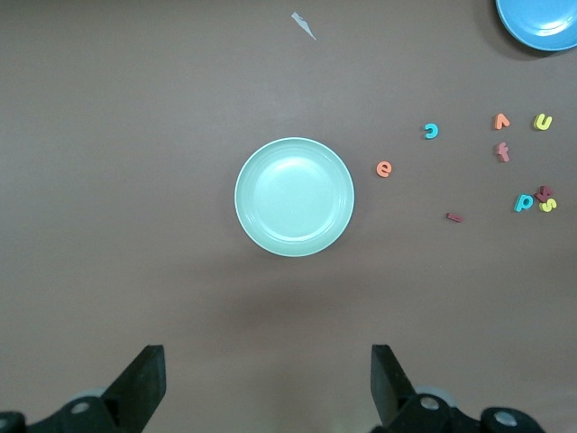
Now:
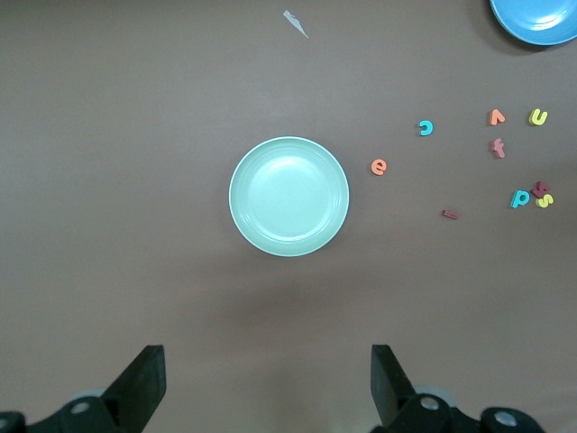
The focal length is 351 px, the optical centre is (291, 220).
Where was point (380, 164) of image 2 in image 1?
[385, 166]
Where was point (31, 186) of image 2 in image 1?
[36, 183]
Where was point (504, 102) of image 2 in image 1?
[509, 106]
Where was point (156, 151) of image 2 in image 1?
[162, 149]
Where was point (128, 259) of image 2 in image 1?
[132, 257]
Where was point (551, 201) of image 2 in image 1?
[554, 206]
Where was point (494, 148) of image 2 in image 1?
[499, 152]
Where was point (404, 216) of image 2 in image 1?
[408, 218]
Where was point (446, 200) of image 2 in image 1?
[450, 203]
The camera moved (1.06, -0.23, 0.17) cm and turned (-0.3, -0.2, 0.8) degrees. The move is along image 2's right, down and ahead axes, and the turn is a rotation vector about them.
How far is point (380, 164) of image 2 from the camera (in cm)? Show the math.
Match in image 1: (385, 166)
Lens distortion: small
Without the rotation = (385, 166) rotated by (0.3, 0.2, -0.8) degrees = (386, 163)
Shift in x = 386 - 380 = 6 px, too small to triangulate
Depth by eye ≈ 59.3 cm
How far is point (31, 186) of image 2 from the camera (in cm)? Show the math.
Match in image 1: (36, 183)
Lens distortion: small
Without the rotation = (36, 183) rotated by (0.3, 0.2, -0.8) degrees = (37, 185)
Shift in x = 37 - 31 = 6 px, too small to triangulate
Depth by eye ≈ 58.7 cm
